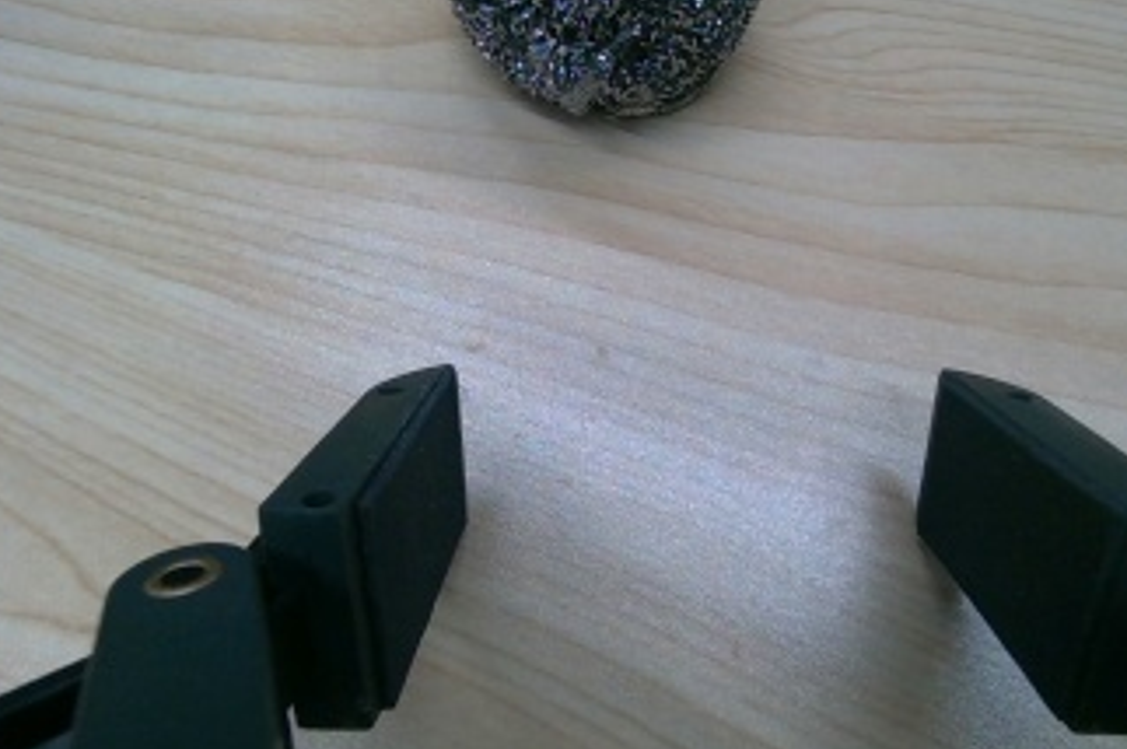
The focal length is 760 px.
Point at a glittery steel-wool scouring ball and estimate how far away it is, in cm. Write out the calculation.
Pixel: (610, 43)
Endpoints: (477, 45), (733, 45)
Span in the image = 733 - 477 = 256 px
True span: about 4.5 cm
Distance = focal length * true span / span in the image = 760 * 4.5 / 256 = 13.4 cm
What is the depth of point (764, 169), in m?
0.137
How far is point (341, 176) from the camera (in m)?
0.135
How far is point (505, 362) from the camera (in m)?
0.117
